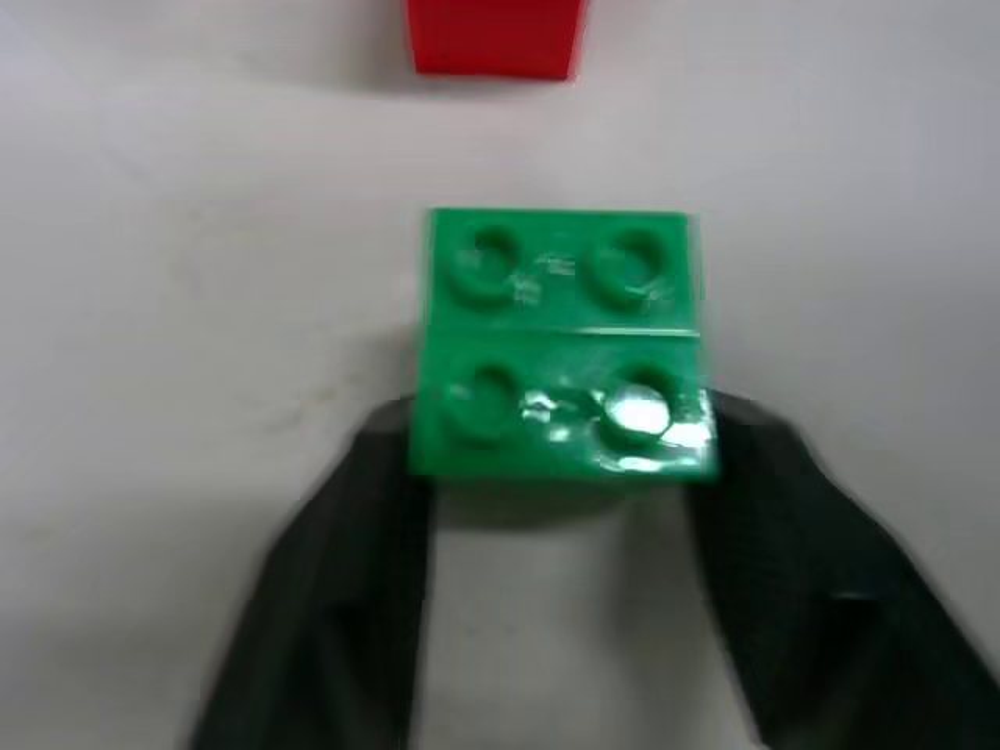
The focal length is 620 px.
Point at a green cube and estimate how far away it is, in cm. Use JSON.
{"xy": [561, 346], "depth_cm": 7.6}
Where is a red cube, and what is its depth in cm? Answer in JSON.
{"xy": [496, 35], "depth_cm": 10.1}
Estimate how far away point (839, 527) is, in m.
0.068
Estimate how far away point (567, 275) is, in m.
0.079
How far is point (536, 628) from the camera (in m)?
0.090
